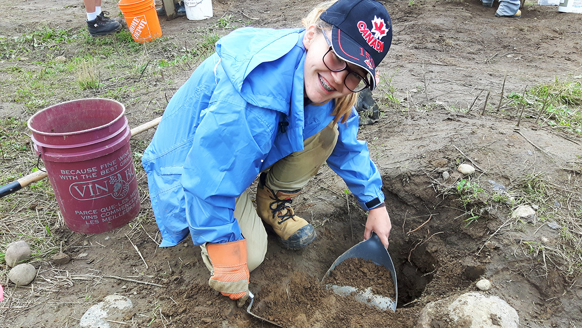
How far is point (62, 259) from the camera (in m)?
2.03
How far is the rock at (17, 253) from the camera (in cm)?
201.2
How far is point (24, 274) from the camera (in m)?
1.91
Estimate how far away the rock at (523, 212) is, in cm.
206.2
